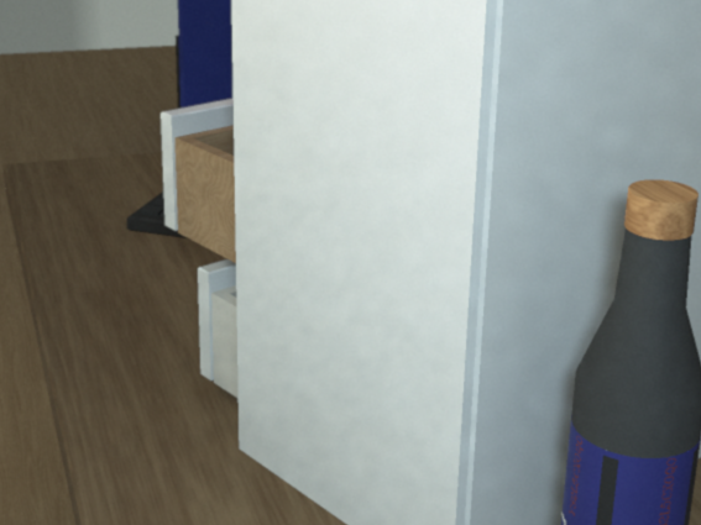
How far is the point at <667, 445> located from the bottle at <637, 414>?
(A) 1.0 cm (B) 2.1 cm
(B) 2.1 cm
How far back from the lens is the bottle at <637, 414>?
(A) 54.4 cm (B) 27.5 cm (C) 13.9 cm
(A) 54.4 cm
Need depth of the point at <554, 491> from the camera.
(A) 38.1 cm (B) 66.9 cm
(B) 66.9 cm
